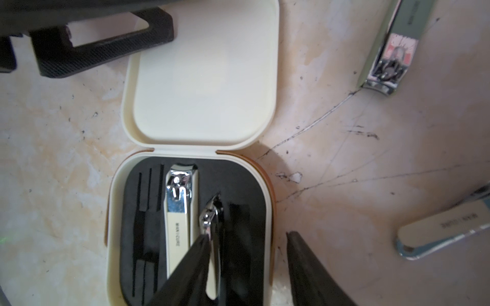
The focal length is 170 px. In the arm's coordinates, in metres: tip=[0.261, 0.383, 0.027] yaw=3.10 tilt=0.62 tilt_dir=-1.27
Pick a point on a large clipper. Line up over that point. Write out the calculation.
Large clipper: at (180, 208)
Going straight down, the gripper lands at: (245, 249)
Gap right in the image ≈ -0.039 m
Gap up in the image ≈ 0.018 m
Image right, in the arm's axes = (cos(yaw), sin(yaw)) = (cos(3.10), sin(3.10)) = (-0.999, 0.042)
Image up, in the arm's axes = (-sin(yaw), cos(yaw)) = (-0.042, -0.999)
Move = gap right * image right + gap up * image up = -0.039 * (-0.999, 0.042) + 0.018 * (-0.042, -0.999) = (0.038, -0.020) m
Goal = tip + move = (0.261, 0.383) + (0.038, -0.020) = (0.299, 0.363) m
Distance to move = sqrt(0.038^2 + (-0.020)^2) = 0.043 m
Lined up before the move (within 0.02 m)? 0.043 >= 0.02, so no
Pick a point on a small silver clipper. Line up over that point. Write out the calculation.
Small silver clipper: at (212, 220)
Going straight down, the gripper lands at: (245, 249)
Gap right in the image ≈ -0.020 m
Gap up in the image ≈ 0.013 m
Image right, in the arm's axes = (cos(yaw), sin(yaw)) = (cos(3.10), sin(3.10)) = (-0.999, 0.042)
Image up, in the arm's axes = (-sin(yaw), cos(yaw)) = (-0.042, -0.999)
Move = gap right * image right + gap up * image up = -0.020 * (-0.999, 0.042) + 0.013 * (-0.042, -0.999) = (0.019, -0.014) m
Goal = tip + move = (0.261, 0.383) + (0.019, -0.014) = (0.280, 0.369) m
Distance to move = sqrt(0.019^2 + (-0.014)^2) = 0.024 m
Lined up before the move (within 0.02 m)? 0.024 >= 0.02, so no
